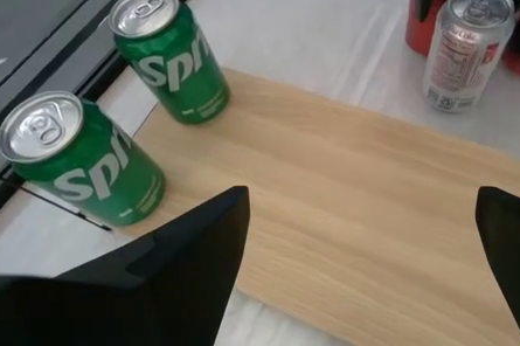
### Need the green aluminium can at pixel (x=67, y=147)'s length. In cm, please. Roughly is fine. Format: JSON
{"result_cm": 13}

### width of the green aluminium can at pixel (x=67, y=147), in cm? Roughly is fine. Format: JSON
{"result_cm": 6}

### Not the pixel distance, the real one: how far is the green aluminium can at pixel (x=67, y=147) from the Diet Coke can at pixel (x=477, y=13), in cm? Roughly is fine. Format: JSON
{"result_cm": 33}

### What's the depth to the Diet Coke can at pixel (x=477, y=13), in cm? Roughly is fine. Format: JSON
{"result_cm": 33}

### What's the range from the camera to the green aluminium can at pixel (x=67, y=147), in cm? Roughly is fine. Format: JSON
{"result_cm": 24}

